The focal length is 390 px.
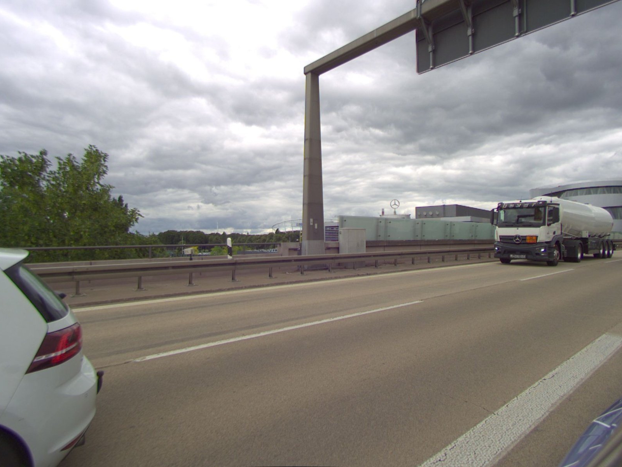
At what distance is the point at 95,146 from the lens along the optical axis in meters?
11.5

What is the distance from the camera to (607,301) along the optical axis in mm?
8619

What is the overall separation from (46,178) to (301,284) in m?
7.66

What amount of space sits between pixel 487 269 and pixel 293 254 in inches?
305

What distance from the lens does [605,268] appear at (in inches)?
640

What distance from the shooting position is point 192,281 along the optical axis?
10.5 m

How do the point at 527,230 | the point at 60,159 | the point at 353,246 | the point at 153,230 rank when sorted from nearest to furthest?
the point at 60,159 < the point at 153,230 < the point at 353,246 < the point at 527,230

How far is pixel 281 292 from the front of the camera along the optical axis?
9450 millimetres

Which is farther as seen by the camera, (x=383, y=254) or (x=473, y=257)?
(x=473, y=257)

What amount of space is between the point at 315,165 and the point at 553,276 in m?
8.81

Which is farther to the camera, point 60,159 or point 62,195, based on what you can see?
point 60,159

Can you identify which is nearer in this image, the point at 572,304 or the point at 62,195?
the point at 572,304

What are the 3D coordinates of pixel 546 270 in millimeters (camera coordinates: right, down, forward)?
(8966, 1356, 15101)

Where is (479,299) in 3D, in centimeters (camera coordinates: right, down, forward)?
(376, 141, 877)

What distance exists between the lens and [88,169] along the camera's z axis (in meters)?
10.1

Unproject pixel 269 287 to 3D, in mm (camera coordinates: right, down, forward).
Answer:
(-1088, 1367, 10103)

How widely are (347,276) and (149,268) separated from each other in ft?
20.0

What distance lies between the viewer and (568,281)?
1210 centimetres

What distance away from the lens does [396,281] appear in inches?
458

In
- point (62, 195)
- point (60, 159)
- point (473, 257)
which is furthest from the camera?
point (473, 257)

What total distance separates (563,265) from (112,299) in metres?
17.7

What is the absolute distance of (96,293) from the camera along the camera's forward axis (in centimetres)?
834

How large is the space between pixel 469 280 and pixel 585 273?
550 cm
